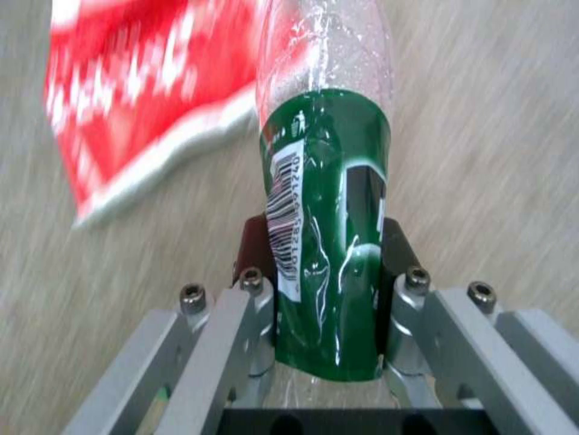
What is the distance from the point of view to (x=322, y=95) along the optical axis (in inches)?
3.74

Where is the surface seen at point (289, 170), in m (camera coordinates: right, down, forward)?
(0.000, -0.012, 0.096)

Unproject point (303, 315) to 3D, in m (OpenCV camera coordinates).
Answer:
(0.004, 0.022, 0.091)

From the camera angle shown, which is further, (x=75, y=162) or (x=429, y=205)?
(x=429, y=205)

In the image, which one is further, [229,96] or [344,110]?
[229,96]

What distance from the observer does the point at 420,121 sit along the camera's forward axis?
212mm

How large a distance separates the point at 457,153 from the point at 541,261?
75 millimetres

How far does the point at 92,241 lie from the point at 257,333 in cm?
11.5

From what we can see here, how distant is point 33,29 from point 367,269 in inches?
8.95

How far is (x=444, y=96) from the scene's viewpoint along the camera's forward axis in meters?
0.222

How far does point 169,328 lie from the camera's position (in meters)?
0.075

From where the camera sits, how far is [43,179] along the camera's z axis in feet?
0.517

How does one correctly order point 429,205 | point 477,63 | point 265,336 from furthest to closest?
1. point 477,63
2. point 429,205
3. point 265,336

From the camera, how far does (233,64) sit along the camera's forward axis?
173 mm

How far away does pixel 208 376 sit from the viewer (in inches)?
2.38

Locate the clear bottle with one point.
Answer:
(325, 200)

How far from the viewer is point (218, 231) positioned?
6.50 inches

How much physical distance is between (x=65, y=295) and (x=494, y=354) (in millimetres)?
175
